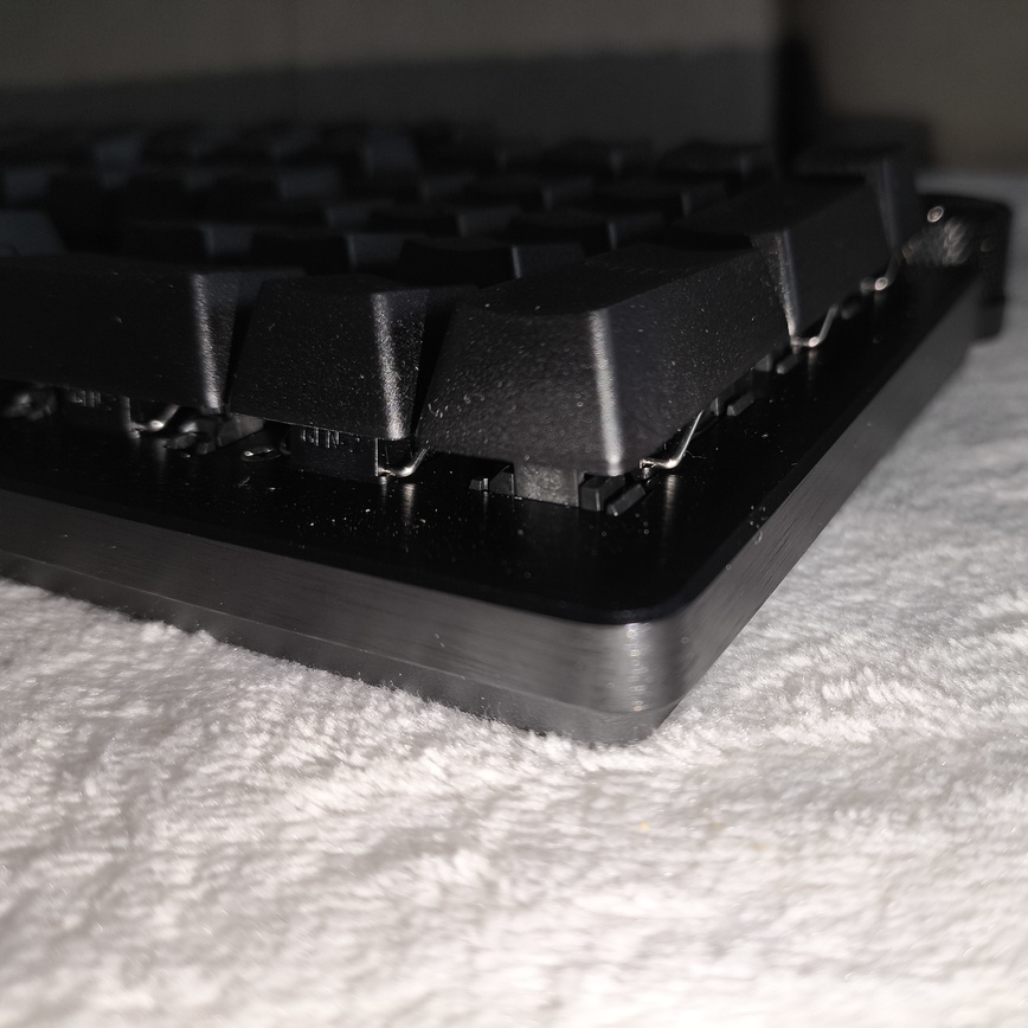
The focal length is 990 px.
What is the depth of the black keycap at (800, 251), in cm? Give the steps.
Endpoints: (677, 227), (891, 255)
Physical span ≈ 2.5 cm
Apparent span = √((891 − 677)² + (255 − 227)²) = 216 px
Depth = focal length × physical span / apparent span = 990 × 2.5 / 216 = 11.5 cm
